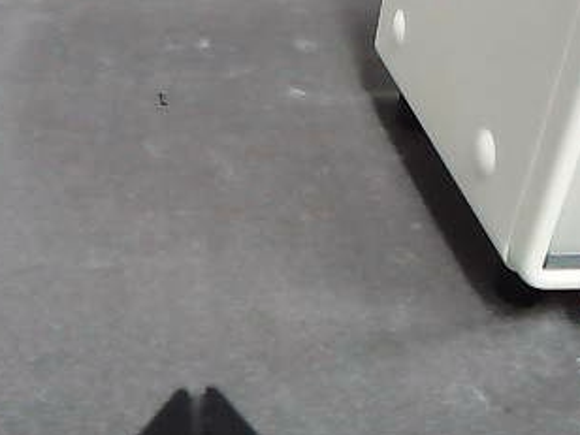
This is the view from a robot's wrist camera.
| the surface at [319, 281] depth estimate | 343 mm |
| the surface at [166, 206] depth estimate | 378 mm |
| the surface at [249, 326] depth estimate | 316 mm |
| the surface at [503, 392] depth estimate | 304 mm |
